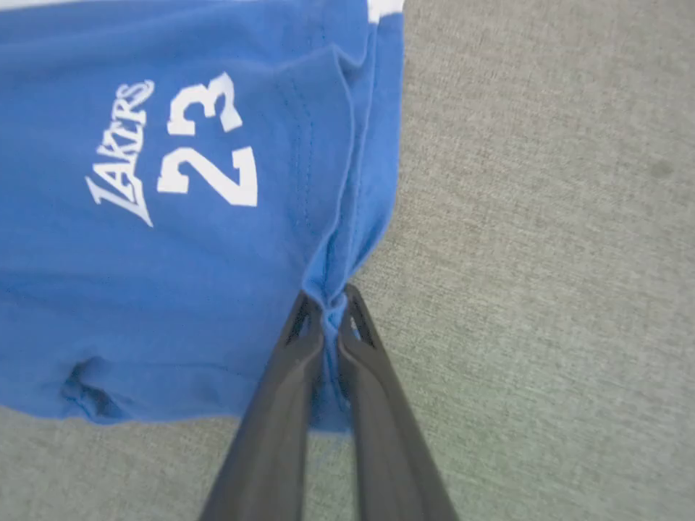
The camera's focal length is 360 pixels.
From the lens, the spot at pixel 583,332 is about 11.5 cm away.
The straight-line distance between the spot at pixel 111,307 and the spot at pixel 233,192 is 5.3 cm.
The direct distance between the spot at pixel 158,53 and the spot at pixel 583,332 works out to 16.6 cm.
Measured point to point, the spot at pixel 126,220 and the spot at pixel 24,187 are 3.9 cm apart.
